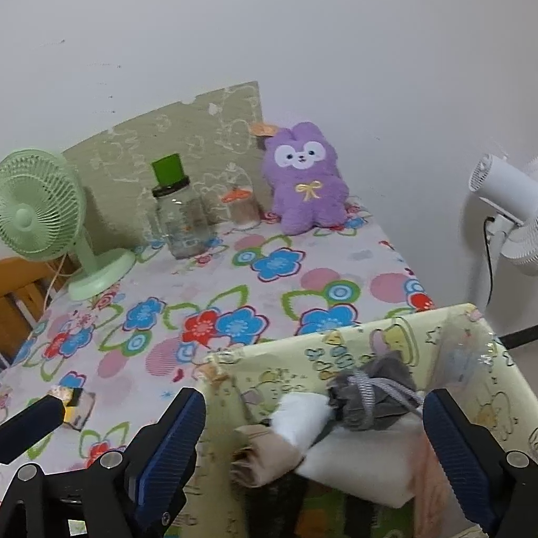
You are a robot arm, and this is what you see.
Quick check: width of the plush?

12.5 cm.

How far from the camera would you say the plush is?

53.2 cm.

